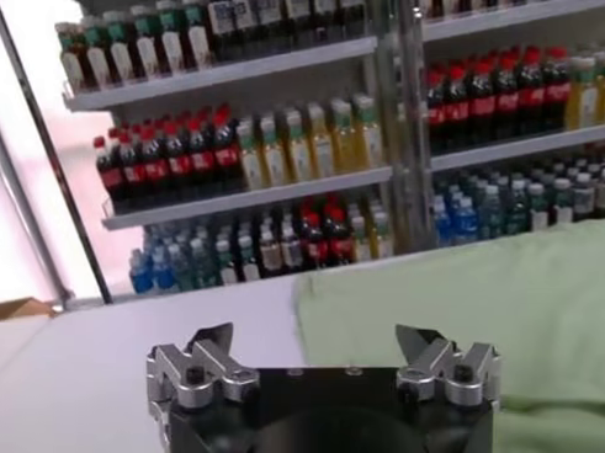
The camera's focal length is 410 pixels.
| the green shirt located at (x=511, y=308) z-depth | 393 millimeters |
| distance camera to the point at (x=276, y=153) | 1174 millimeters |
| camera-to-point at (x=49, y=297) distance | 1978 millimeters |
